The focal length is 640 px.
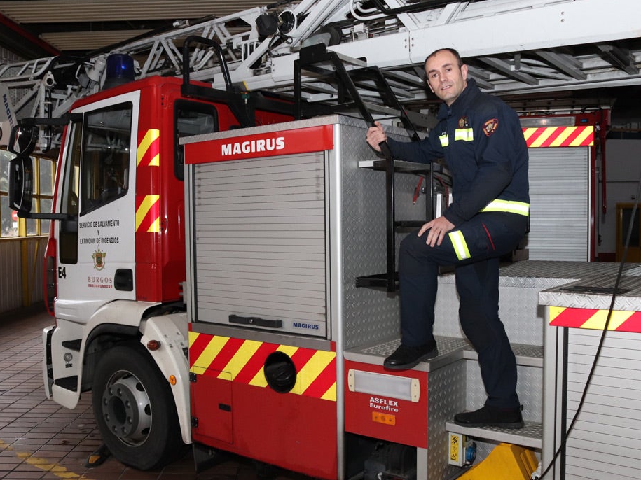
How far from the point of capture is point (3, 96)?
7615mm

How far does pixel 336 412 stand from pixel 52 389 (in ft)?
9.52

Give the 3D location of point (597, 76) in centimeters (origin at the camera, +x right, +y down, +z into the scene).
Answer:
(170, -101, 394)

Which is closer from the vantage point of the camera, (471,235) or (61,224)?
(471,235)

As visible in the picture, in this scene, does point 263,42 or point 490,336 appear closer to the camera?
point 490,336

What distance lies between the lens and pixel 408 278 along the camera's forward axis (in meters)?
3.27

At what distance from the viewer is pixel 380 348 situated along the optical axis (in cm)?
353

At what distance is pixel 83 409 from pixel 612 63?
5.62 metres

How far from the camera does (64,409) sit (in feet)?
21.1

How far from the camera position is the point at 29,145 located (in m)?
4.73

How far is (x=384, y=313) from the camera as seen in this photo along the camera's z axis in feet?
12.5

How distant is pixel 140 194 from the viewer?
14.6 ft

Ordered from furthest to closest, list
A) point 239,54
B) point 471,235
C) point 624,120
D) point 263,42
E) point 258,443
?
point 624,120, point 239,54, point 263,42, point 258,443, point 471,235

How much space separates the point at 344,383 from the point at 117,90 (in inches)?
109

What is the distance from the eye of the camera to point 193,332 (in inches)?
168

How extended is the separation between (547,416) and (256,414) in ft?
5.83

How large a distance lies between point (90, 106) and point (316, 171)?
230 cm

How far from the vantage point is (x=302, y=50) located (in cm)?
387

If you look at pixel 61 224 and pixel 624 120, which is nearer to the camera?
pixel 61 224

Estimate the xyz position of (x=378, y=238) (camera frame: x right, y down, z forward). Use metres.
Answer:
(0.34, -0.01, 3.78)

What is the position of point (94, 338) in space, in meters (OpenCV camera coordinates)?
(-1.71, 0.74, 4.78)

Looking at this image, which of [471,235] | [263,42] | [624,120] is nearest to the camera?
[471,235]

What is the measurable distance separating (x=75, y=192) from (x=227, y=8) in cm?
649
